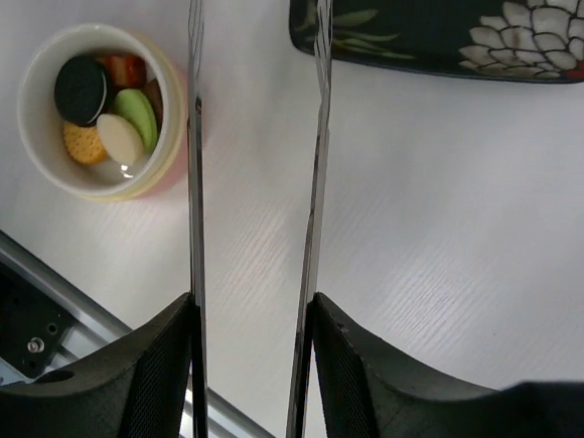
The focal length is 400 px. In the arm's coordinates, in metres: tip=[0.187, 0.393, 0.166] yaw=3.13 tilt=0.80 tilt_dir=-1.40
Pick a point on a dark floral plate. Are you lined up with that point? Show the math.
Dark floral plate: at (529, 40)
Spot straight below the gripper: (290, 255)
Error right in the image ≈ 0.147 m
Error up in the image ≈ 0.140 m
Image right, in the arm's axes = (cos(yaw), sin(yaw)) = (cos(3.13), sin(3.13)) = (-1.000, 0.012)
Image up, in the arm's axes = (-sin(yaw), cos(yaw)) = (-0.012, -1.000)
Move = error right · image right + error up · image up = 0.147 · (-1.000, 0.012) + 0.140 · (-0.012, -1.000) = (-0.149, -0.138) m
Target = tip + move = (0.187, 0.393) + (-0.149, -0.138) = (0.038, 0.255) m
Length of the move = √((-0.149)² + (-0.138)²) = 0.203 m
Lined up (within 0.02 m)? 0.203 ≥ 0.02, so no
